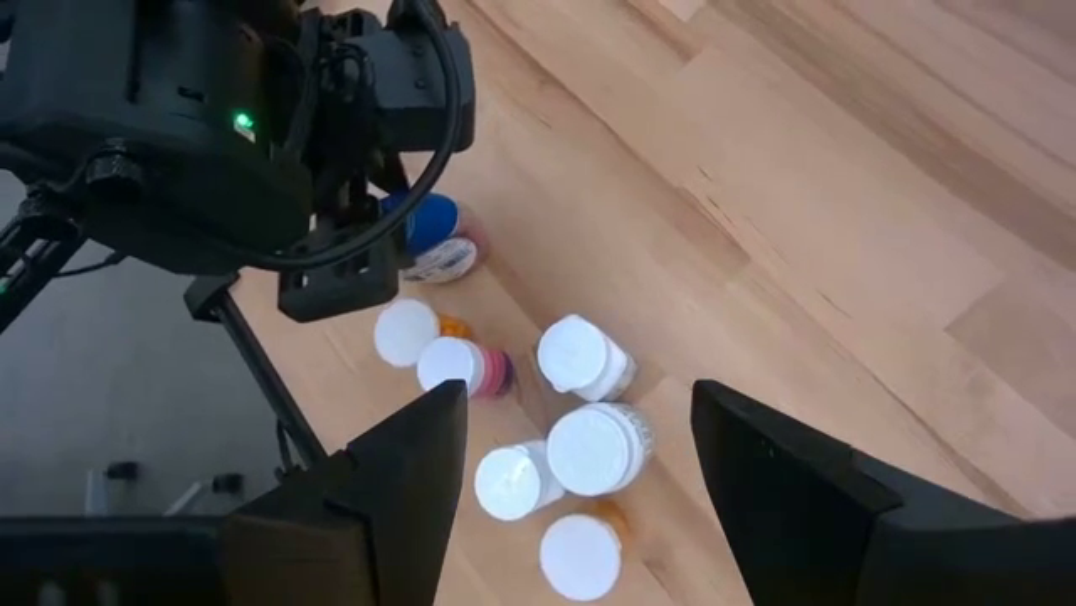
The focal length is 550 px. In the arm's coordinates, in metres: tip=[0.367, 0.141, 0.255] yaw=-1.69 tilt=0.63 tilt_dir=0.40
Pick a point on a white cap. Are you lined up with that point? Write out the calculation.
White cap: pixel (580, 544)
Where the gripper would land if lowered vertically: (690, 407)
Error right in the picture ≈ -0.055 m
Error up in the picture ≈ -0.075 m
Picture right, in the arm's axes = (cos(yaw), sin(yaw)) = (cos(-1.69), sin(-1.69)) = (-0.119, -0.993)
Picture up, in the arm's axes = (-sin(yaw), cos(yaw)) = (0.993, -0.119)
Move = error right × picture right + error up × picture up = -0.055 × (-0.119, -0.993) + (-0.075) × (0.993, -0.119) = (-0.068, 0.064) m
New position = tip + move = (0.367, 0.141) + (-0.068, 0.064) = (0.299, 0.205) m
Distance to move = √((-0.068)² + 0.064²) = 0.093 m
Lined up (within 0.02 m)? 0.093 ≥ 0.02, so no
